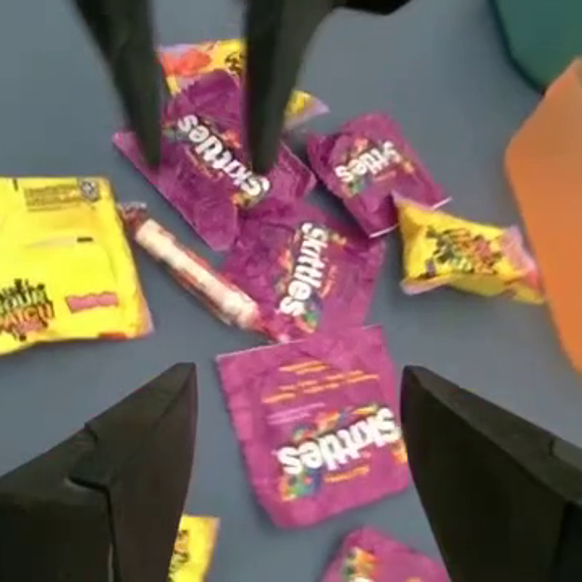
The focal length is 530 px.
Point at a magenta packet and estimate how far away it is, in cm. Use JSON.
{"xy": [311, 387], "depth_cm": 22.7}
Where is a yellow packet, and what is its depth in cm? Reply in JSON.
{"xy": [37, 283], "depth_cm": 20.2}
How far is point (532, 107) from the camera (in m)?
0.395
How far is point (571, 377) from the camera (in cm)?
28.3
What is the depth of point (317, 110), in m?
0.282
